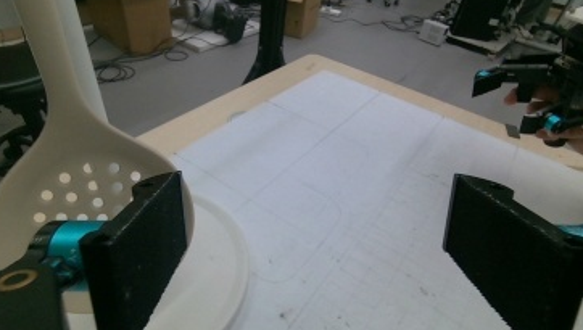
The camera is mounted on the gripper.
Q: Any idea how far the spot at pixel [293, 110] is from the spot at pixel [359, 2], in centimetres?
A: Approximately 363.1 centimetres.
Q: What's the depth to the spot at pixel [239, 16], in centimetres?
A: Approximately 234.1 centimetres.
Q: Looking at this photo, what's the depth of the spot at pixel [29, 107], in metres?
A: Approximately 0.983 metres.
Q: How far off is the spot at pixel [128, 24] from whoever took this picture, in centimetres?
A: Approximately 199.6 centimetres.
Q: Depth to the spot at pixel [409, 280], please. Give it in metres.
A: Approximately 0.356 metres.
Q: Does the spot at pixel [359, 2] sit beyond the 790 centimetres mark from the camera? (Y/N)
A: N.
